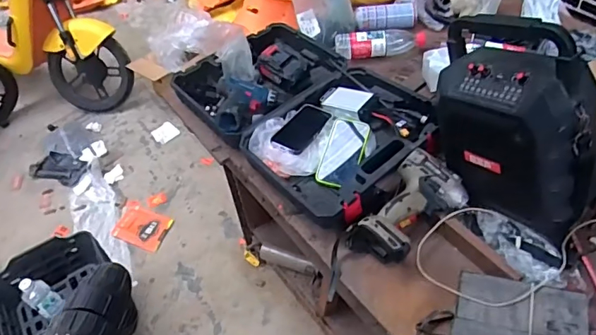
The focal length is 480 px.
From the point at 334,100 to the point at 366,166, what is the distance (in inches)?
8.50

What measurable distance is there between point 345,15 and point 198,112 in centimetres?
45.7

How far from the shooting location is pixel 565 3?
225.0cm

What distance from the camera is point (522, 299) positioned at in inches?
27.80

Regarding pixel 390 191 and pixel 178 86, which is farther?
pixel 178 86

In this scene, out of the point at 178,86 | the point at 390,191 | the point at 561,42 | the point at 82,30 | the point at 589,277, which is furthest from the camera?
the point at 82,30

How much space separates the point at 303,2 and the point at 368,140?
0.493 metres

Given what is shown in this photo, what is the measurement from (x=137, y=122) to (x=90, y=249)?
85.4cm

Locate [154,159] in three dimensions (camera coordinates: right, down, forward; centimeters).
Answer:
(-61.2, -3.5, 205.3)

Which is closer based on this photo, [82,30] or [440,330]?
[440,330]

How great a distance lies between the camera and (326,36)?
49.04 inches

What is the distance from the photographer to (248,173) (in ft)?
3.345

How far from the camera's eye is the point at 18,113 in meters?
2.251

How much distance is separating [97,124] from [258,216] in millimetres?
1114

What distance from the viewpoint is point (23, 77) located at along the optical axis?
2.196 m

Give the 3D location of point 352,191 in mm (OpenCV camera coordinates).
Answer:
(97, 43, 857)

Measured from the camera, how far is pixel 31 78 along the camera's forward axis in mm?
2222

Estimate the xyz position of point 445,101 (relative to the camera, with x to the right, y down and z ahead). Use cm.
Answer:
(24.1, -10.8, 78.8)

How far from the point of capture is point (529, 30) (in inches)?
25.97

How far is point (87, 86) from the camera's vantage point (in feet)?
7.283

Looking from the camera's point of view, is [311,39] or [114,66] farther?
[114,66]

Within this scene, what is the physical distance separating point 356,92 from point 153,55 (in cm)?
138.1

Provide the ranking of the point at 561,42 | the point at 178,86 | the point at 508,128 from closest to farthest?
the point at 561,42 → the point at 508,128 → the point at 178,86
